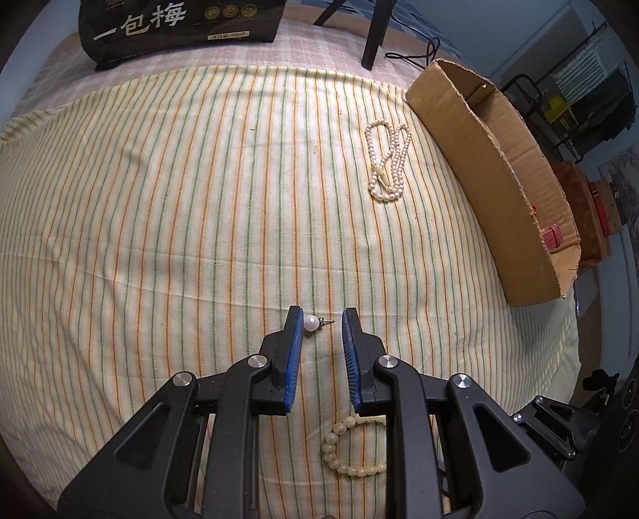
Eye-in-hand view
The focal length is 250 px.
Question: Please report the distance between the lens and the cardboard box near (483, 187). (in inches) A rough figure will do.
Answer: Roughly 7 in.

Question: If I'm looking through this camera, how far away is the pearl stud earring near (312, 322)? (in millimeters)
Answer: Roughly 131 mm.

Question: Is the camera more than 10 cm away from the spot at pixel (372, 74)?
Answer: Yep.

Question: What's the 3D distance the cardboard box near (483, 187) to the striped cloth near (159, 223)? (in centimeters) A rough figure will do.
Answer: Roughly 25 cm.

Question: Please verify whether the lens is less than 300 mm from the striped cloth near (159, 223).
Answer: Yep.

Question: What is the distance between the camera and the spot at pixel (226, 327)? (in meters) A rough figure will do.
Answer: Roughly 0.12 m.

